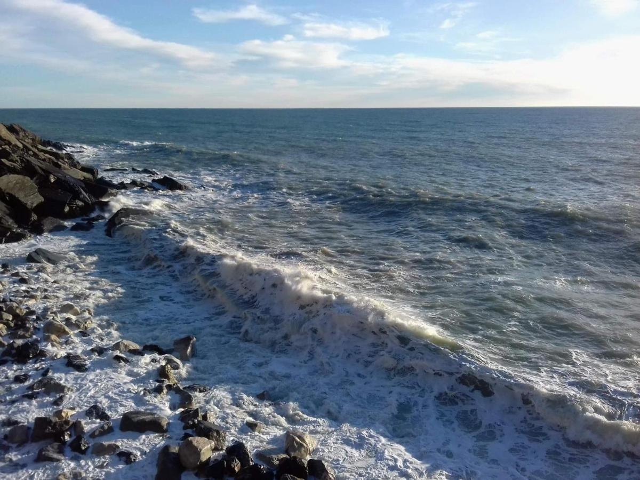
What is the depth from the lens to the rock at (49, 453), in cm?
607.4
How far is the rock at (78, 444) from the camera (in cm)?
625.4
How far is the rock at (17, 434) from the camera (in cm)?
629.7
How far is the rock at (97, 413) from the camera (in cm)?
694.1
